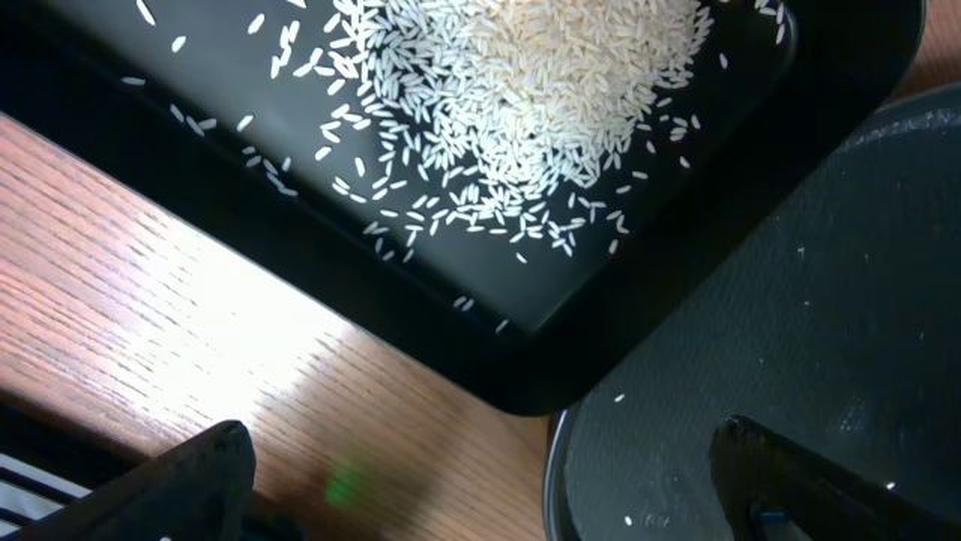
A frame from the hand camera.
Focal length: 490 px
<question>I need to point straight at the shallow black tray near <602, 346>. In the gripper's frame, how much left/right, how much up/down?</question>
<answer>Right: 4.8 cm and down: 4.1 cm.</answer>
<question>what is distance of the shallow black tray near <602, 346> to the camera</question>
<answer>About 19.6 cm.</answer>
